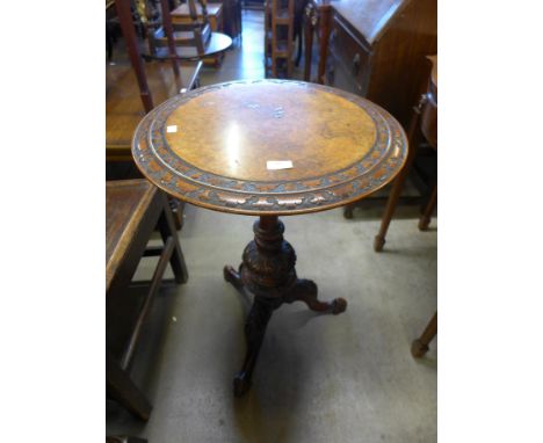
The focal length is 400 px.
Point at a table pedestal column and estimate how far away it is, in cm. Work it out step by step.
Location: (270, 288)
Endpoints: (240, 394), (275, 216)
Span in the image = √((275 - 240)² + (394 - 216)²) = 181 px
True span ≈ 47.8 cm
Distance from the camera = focal length · true span / span in the image = 400 · 47.8 / 181 = 105.6 cm
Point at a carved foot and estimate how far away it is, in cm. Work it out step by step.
Location: (254, 340)
Endpoints: (238, 396), (266, 299)
Span in the image = √((266 - 238)² + (396 - 299)²) = 101 px
True span ≈ 26.8 cm
Distance from the camera = focal length · true span / span in the image = 400 · 26.8 / 101 = 106.1 cm
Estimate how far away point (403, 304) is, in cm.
124.6
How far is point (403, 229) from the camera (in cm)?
154.3
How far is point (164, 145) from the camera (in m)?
0.784
